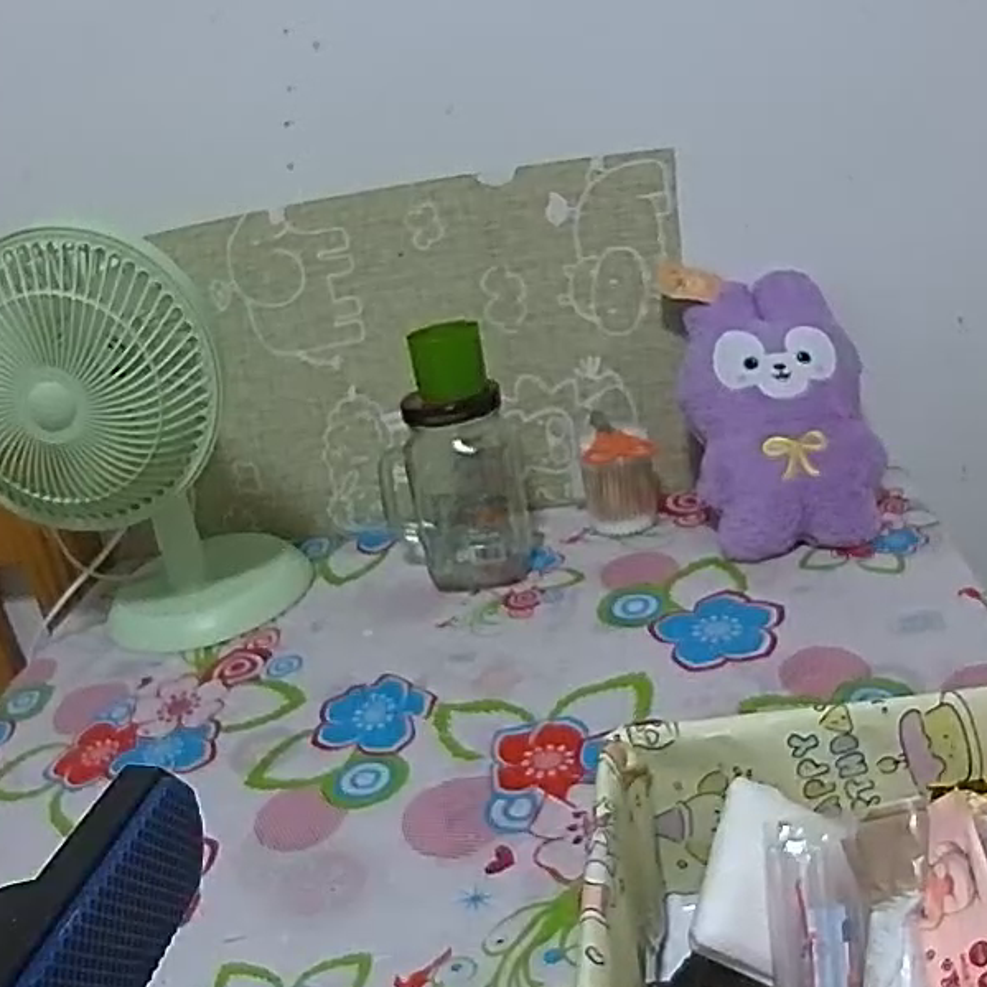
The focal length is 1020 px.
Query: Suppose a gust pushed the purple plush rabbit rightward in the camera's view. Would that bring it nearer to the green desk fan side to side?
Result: no
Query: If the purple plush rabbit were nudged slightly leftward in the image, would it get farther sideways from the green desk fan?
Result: no
